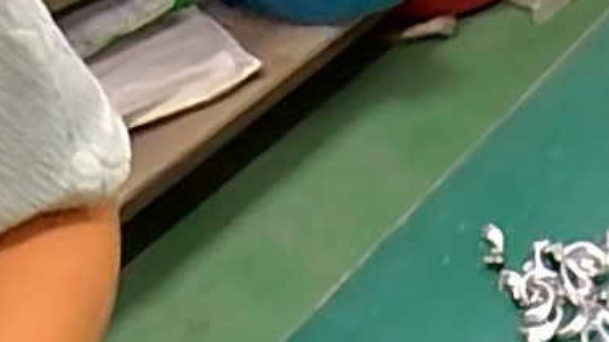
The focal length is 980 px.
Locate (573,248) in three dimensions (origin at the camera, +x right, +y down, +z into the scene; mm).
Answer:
(104, 30, 384)

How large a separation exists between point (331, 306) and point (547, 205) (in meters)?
0.099

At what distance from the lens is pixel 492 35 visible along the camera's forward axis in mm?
1580

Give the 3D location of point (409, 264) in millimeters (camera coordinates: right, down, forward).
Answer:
(42, 37, 399)

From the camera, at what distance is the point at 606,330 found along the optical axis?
0.364 metres

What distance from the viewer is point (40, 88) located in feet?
1.017

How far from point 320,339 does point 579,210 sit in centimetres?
11.7

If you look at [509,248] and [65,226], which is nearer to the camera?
[65,226]

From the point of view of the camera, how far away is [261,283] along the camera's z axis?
1348 millimetres

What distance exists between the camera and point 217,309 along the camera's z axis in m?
1.345

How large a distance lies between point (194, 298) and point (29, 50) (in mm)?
1074

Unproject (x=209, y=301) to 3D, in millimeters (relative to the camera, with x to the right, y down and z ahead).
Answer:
(-129, 175, 1348)

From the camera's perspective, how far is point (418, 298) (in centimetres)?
38.6

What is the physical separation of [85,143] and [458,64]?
1264 mm

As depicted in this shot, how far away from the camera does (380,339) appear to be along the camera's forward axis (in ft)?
1.226

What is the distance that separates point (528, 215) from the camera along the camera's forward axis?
40.3 centimetres

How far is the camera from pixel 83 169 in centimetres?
33.2

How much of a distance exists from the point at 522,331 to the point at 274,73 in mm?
975
